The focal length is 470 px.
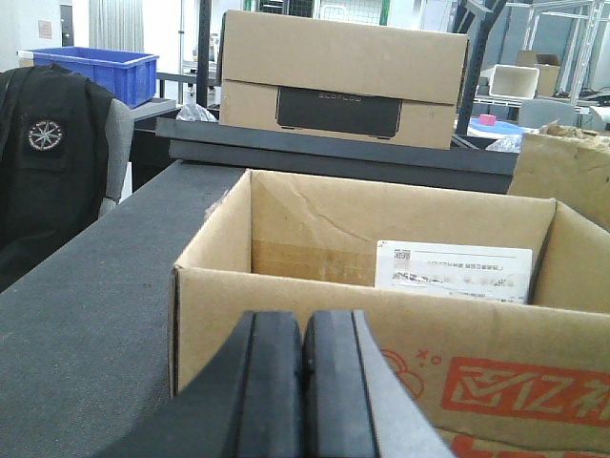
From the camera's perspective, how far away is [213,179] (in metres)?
0.88

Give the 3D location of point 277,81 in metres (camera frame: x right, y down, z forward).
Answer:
(-0.031, -0.255, 0.943)

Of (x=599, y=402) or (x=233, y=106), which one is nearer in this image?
(x=599, y=402)

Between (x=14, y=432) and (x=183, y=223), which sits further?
(x=183, y=223)

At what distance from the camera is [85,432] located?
0.972 feet

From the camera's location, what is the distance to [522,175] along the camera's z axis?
38.7 centimetres

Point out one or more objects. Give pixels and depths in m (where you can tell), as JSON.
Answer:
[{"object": "raised dark ledge", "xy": [334, 154], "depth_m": 0.939}, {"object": "black label", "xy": [338, 112], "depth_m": 0.961}, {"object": "blue bin", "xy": [100, 67]}, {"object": "black jacket", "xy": [48, 162], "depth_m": 1.042}, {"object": "open tan box", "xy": [429, 325], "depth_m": 0.190}]

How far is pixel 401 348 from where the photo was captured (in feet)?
0.67

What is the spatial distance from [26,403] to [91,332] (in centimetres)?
8.7

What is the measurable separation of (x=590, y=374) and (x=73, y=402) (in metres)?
0.31

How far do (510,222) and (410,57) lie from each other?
643mm

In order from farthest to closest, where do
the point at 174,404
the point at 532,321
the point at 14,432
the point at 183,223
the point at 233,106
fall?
the point at 233,106 → the point at 183,223 → the point at 14,432 → the point at 532,321 → the point at 174,404

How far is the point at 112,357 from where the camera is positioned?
0.37m

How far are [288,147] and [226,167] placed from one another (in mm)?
136

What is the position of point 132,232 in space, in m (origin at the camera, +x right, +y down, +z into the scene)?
(-0.211, 0.031, 0.621)

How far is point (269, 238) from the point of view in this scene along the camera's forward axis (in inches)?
13.39

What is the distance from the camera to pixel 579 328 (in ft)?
0.60

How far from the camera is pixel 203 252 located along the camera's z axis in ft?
0.72
